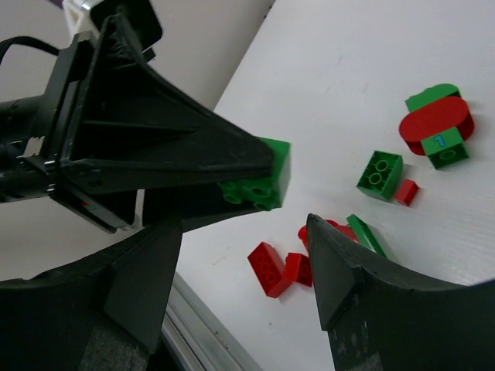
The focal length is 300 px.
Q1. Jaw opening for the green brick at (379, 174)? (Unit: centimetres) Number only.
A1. 3.7

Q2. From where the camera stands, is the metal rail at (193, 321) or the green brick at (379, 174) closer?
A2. green brick

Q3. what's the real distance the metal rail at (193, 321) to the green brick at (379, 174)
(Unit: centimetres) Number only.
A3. 33.7

